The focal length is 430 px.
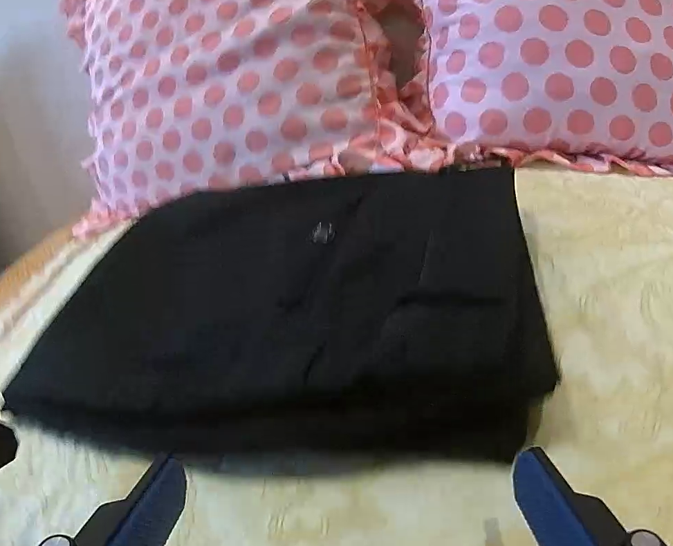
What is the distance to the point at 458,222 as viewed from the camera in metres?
0.22

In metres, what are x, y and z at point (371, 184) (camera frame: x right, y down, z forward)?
(0.024, -0.063, 0.299)

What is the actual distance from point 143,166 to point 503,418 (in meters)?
0.53

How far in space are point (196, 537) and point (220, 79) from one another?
466 mm

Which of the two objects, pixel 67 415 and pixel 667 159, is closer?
pixel 67 415

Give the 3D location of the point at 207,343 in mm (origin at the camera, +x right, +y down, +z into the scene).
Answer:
(-61, 32, 192)

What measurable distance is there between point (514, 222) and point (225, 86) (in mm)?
382

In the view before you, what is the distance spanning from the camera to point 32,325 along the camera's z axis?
348 mm

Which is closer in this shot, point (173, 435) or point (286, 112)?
point (173, 435)

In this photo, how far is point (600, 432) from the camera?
0.13 m

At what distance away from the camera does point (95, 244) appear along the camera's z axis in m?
0.51

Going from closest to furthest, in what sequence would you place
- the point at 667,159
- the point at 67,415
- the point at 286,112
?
the point at 67,415, the point at 667,159, the point at 286,112

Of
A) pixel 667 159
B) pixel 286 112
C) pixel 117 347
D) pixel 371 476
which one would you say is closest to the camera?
pixel 371 476

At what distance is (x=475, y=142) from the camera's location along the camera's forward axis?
1.317 ft

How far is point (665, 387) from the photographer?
5.32 inches

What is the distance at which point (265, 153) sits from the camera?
0.47 meters

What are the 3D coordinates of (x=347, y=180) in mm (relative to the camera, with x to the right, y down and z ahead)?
(8, -70, 318)

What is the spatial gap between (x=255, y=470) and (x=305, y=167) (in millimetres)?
358

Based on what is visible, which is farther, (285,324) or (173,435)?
(285,324)

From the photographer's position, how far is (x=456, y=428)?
0.436 feet

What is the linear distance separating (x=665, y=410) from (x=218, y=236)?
29.5 cm

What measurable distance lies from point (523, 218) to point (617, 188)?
11.4 centimetres

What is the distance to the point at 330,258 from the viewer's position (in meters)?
0.23
